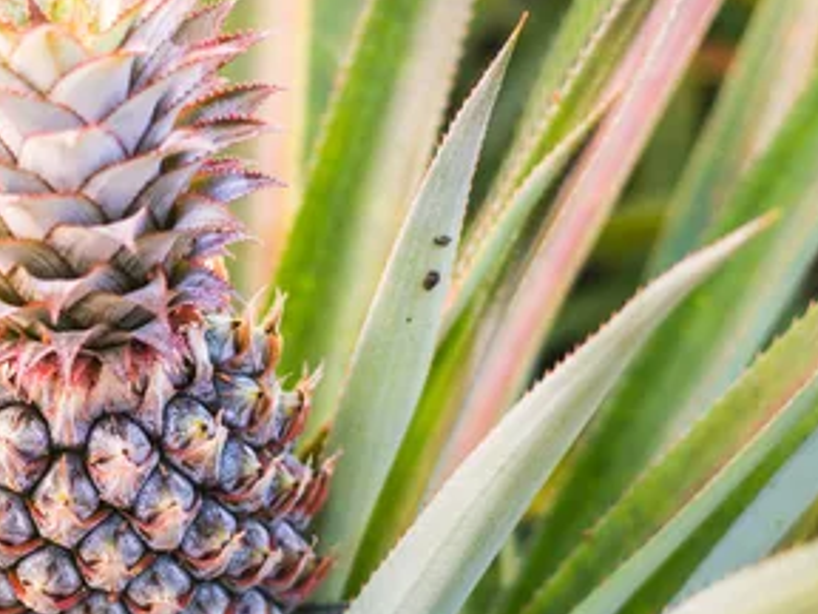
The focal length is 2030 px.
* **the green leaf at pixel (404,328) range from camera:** 49.9 cm
